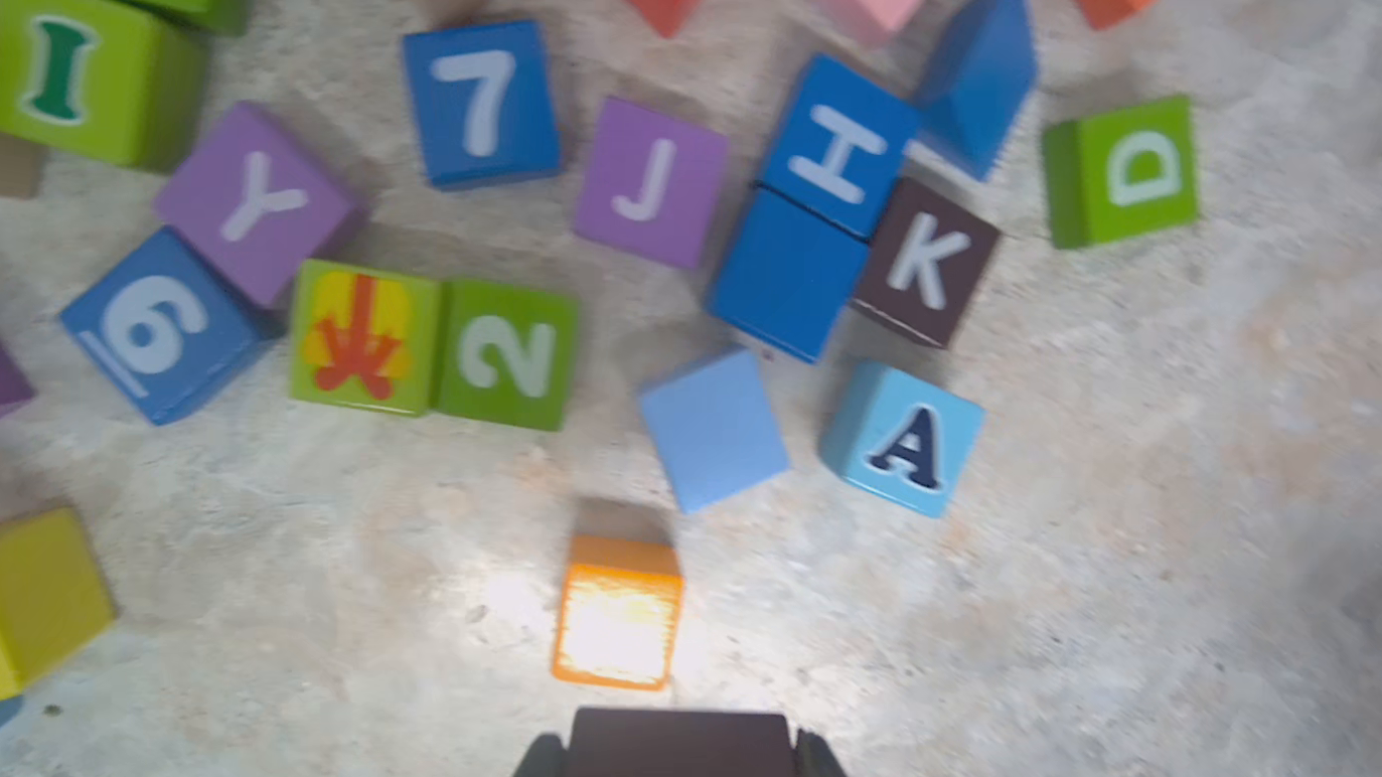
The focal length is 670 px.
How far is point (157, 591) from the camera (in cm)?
16.3
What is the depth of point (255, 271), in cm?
14.2
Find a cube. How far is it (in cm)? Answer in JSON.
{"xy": [166, 329], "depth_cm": 14.1}
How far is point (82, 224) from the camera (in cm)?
15.0
